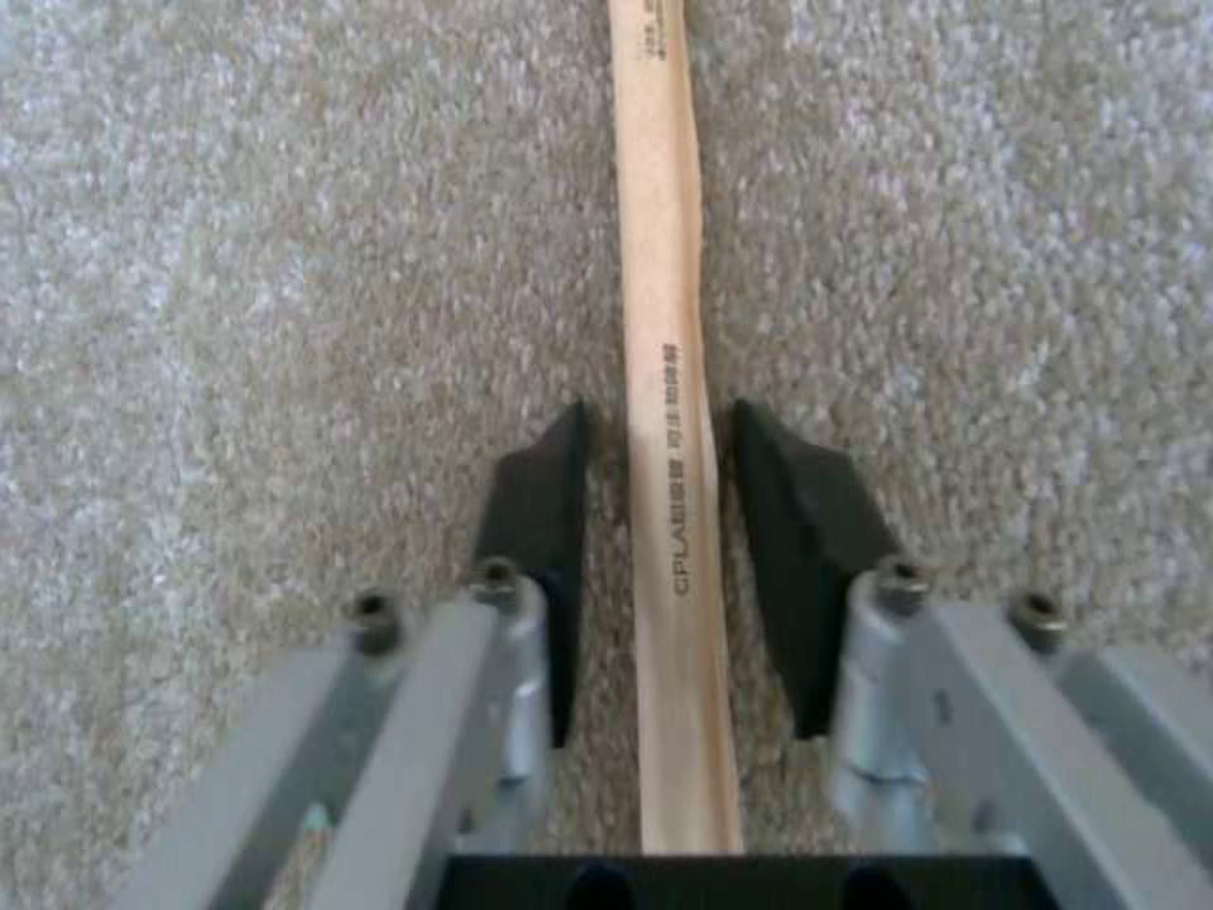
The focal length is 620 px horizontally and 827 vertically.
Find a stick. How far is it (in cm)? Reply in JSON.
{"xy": [663, 316], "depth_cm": 12.1}
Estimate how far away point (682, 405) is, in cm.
11.8
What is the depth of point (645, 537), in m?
0.115
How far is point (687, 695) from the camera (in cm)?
10.9
